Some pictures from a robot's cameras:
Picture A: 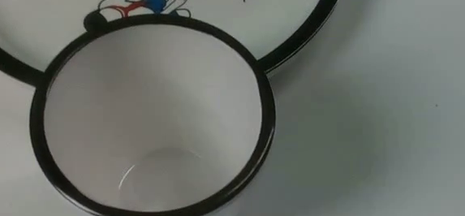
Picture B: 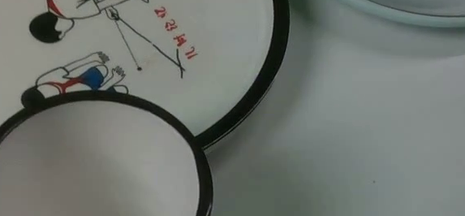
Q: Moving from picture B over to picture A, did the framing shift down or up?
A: Down.
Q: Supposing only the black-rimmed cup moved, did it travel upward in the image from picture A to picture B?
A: No.
